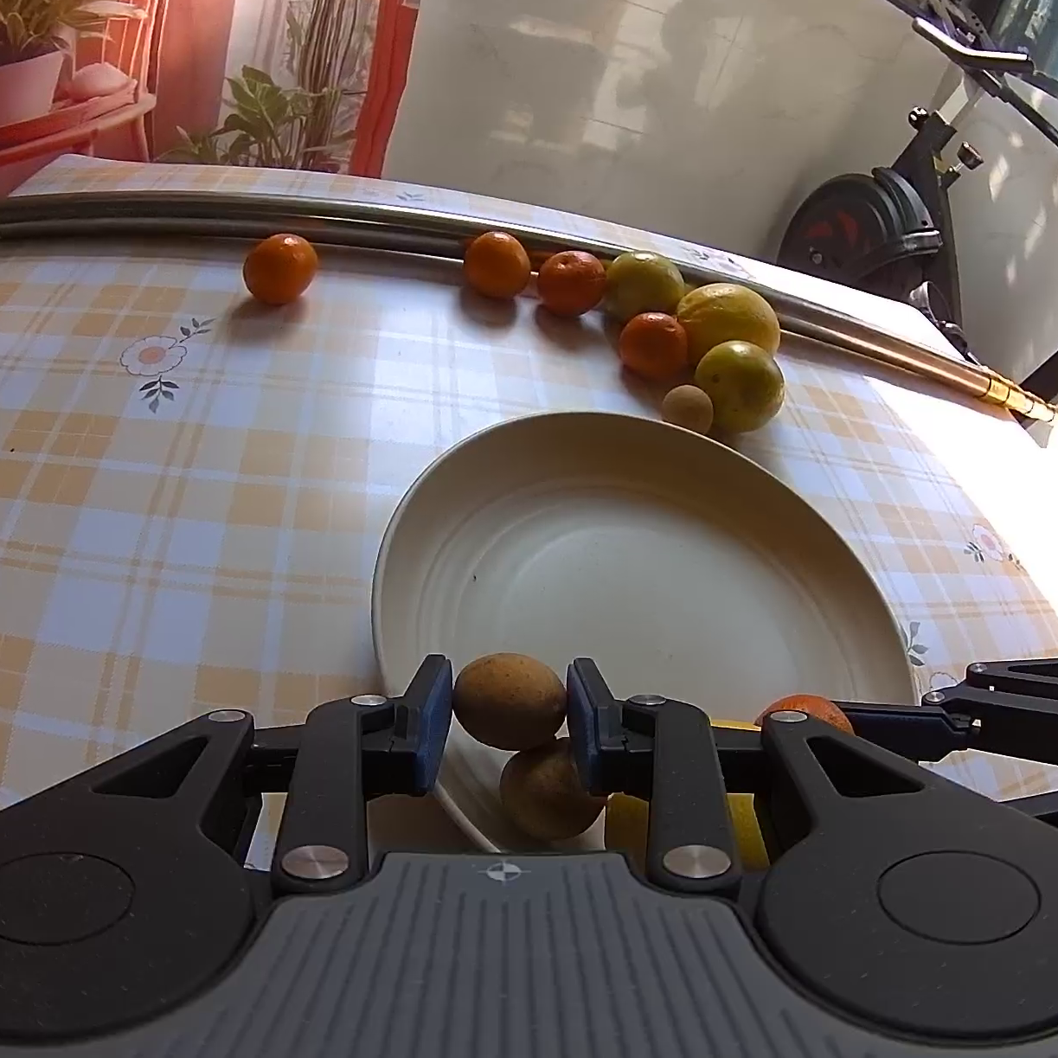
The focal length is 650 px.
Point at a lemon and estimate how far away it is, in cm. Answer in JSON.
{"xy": [716, 314], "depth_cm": 32.3}
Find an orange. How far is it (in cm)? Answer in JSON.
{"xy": [279, 266], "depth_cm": 28.3}
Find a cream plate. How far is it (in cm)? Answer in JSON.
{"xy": [635, 544], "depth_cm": 24.7}
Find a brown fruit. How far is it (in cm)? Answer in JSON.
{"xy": [509, 700], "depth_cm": 13.7}
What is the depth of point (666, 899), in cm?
5.4
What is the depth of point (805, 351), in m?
0.428
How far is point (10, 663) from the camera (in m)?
0.153
